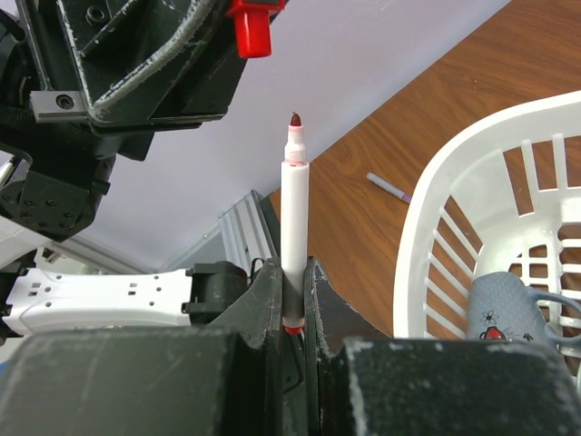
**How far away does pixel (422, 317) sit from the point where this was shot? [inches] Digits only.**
10.6

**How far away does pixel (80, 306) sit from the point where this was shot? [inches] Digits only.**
15.2

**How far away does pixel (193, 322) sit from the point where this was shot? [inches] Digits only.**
16.0

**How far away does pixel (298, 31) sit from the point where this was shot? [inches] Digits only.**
21.6

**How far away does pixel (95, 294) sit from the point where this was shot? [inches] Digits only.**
15.6

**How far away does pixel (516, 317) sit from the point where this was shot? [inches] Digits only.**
11.5

